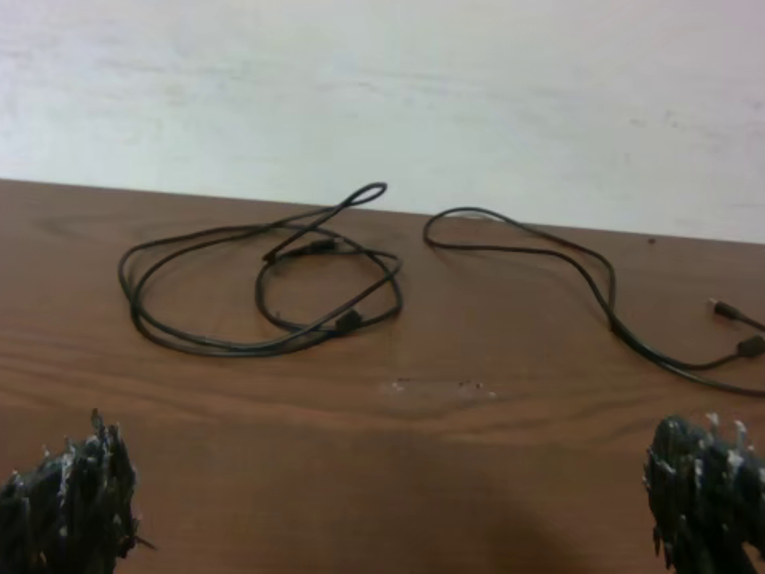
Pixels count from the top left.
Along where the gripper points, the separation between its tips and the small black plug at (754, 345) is eleven inches.
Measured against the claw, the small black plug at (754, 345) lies right.
